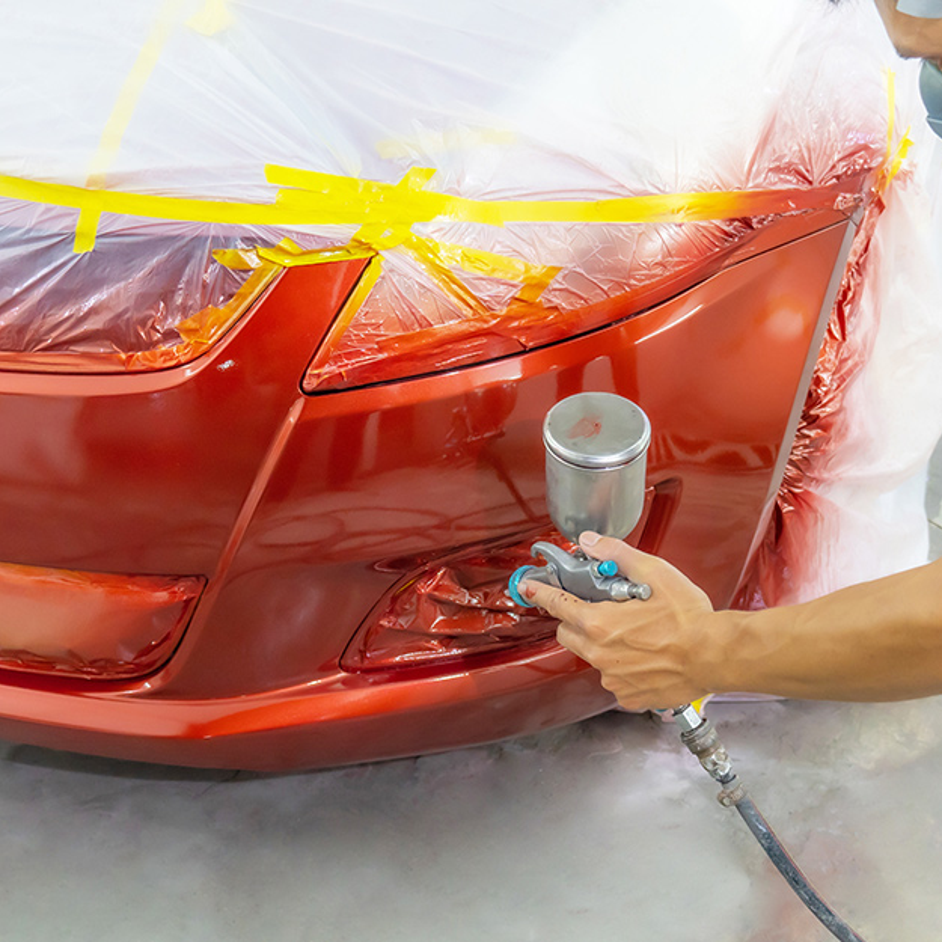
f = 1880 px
Operator: In terms of distance from the camera, does pixel column 162, row 266 exceed the black rubber hose seen at column 793, row 871?
[A] No [B] Yes
Robot: [A] No
Operator: Say whether the paint spray gun seen at column 590, row 493 is located less than 0.6 m from the camera that shot this.
[A] No [B] Yes
Robot: [A] No
Operator: Is the hose fitting out past 3 m from the camera?
[A] Yes [B] No
Robot: [B] No
Operator: Estimate the camera's range to pixel column 484, row 529.
[A] 1.41 m [B] 2.25 m [C] 0.88 m
Robot: [A] 1.41 m
Operator: Depth reading at pixel column 799, row 131?
[A] 0.85 m [B] 1.48 m
Robot: [B] 1.48 m
